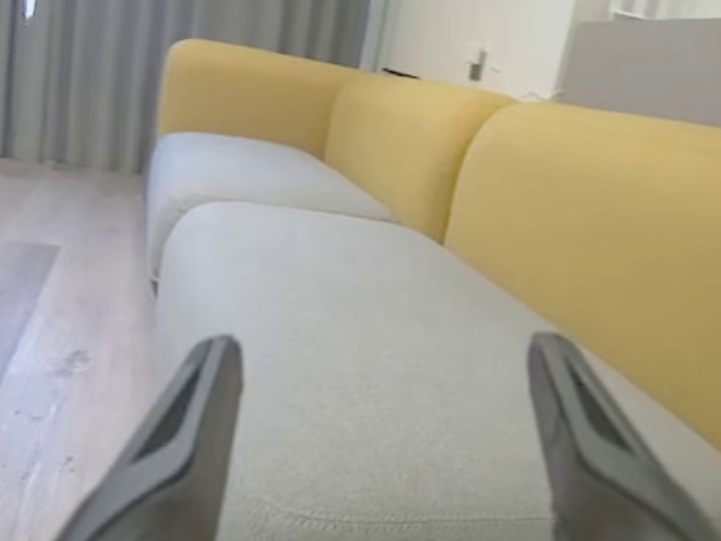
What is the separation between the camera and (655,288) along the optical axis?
97.2cm

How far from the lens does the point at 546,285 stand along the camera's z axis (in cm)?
122.8

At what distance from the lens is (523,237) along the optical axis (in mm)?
1324

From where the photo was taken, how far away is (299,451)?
600mm

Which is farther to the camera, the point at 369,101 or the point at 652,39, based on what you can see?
the point at 369,101

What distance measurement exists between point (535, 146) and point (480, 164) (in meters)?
0.20

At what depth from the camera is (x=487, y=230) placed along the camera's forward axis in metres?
1.47

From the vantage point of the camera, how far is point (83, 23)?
3246 mm

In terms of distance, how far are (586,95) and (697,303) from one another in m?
1.00

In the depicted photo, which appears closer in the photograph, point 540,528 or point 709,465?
point 540,528

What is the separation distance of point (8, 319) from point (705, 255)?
1.39 m

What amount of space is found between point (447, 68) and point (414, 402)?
81.08 inches

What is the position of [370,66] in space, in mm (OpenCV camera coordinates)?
(50, -946, 3441)

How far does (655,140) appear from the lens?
109.3cm

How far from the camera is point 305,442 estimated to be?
60.8 centimetres

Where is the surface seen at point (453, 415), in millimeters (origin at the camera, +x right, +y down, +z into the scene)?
(87, 137, 681)

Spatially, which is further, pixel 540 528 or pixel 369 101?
pixel 369 101

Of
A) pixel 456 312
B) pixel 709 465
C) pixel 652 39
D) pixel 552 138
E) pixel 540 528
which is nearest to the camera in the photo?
pixel 540 528

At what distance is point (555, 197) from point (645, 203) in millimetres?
237

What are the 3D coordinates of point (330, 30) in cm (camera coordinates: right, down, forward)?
(-14.1, -113.8, 352.7)

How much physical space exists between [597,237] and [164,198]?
1067mm

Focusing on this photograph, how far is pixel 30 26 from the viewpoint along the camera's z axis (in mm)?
3197

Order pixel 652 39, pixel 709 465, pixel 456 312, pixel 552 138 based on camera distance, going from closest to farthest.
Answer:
pixel 709 465
pixel 456 312
pixel 552 138
pixel 652 39
